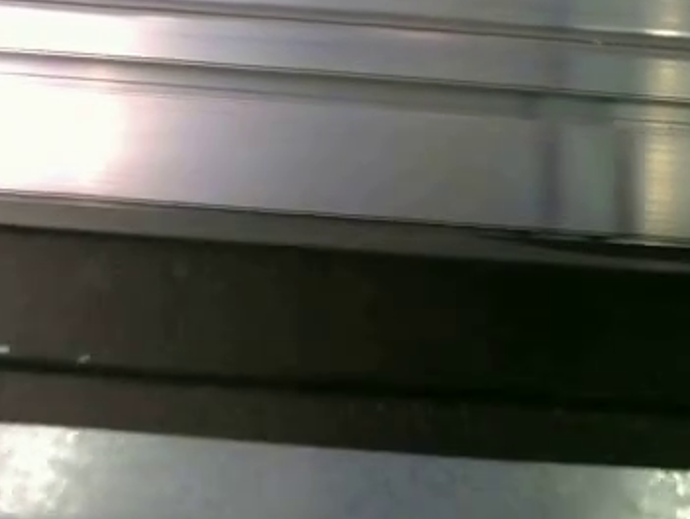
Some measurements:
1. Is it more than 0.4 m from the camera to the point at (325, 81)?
No
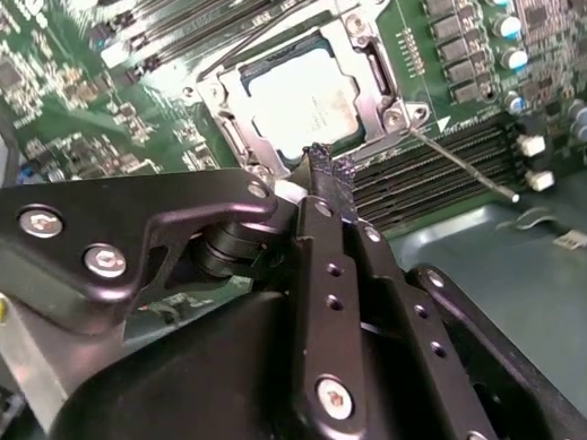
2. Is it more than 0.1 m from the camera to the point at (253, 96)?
Yes
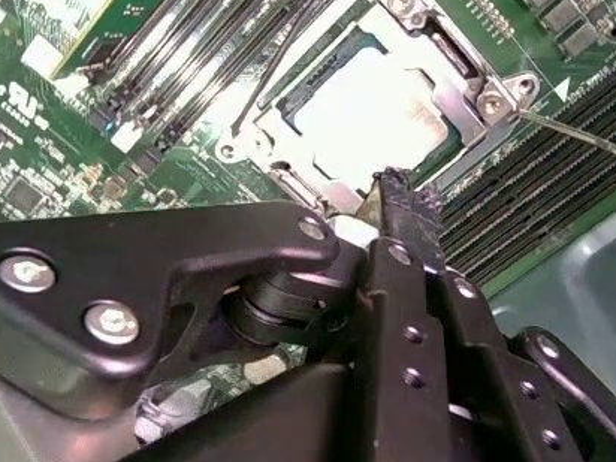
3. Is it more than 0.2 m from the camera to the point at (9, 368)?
No
